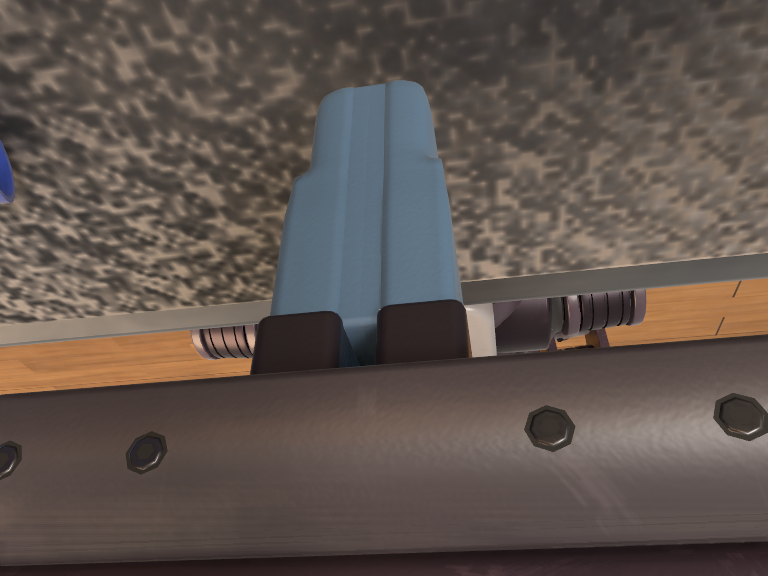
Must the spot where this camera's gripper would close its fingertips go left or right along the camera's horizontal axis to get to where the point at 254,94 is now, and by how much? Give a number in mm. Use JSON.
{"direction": "left", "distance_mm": 32}

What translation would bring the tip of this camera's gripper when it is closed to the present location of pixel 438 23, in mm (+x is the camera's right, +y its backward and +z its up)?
(11, -8, 32)

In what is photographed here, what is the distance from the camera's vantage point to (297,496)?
2.47 inches

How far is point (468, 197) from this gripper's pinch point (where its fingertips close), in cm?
5.6

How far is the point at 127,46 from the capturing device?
14.2cm

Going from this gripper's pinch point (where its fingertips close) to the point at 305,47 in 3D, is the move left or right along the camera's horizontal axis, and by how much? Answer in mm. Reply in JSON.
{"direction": "left", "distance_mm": 19}

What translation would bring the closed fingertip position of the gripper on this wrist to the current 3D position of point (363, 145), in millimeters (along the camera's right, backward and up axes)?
(-4, 25, -3)

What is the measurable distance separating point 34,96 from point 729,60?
0.165 m

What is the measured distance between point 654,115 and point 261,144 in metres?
0.100

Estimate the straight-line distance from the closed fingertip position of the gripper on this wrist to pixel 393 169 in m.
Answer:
0.032

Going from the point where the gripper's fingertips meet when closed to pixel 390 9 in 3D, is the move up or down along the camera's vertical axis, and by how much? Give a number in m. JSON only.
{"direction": "up", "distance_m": 0.034}

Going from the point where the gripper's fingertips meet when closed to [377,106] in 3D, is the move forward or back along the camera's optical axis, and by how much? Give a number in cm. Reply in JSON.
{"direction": "back", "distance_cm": 1.9}

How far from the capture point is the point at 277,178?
0.175 meters

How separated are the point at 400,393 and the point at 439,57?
10.0cm

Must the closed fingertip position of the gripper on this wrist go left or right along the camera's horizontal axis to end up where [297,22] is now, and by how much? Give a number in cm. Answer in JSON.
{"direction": "left", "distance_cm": 2.0}

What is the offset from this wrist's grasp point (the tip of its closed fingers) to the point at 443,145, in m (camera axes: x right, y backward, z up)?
(0.015, -0.036, 0.011)

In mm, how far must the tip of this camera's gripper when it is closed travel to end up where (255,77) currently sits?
44

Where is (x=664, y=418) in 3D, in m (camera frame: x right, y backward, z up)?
(0.027, -0.061, -0.013)

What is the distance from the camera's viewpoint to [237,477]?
6.5cm

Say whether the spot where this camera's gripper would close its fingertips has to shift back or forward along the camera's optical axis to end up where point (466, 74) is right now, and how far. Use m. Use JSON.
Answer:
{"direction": "forward", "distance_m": 0.018}
